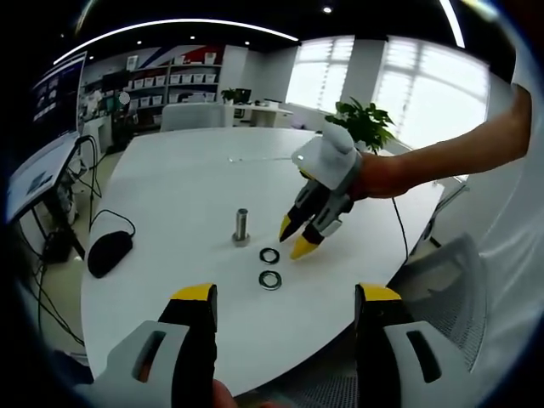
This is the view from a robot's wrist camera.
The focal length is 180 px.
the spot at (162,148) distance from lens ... 25.3 inches
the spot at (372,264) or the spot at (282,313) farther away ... The spot at (372,264)
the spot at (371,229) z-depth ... 17.1 inches
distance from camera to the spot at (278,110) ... 125.3 inches
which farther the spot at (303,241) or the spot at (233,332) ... The spot at (303,241)
